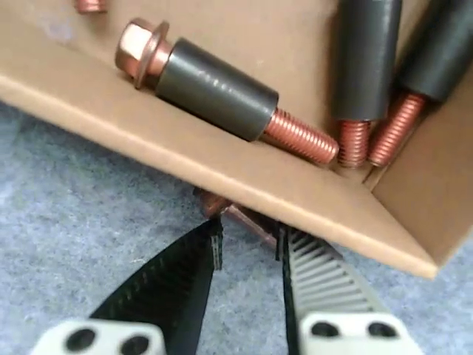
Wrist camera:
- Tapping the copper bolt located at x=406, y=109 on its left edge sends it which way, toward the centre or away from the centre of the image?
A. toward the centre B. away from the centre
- B
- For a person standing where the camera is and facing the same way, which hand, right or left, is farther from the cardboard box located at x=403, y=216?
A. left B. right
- A
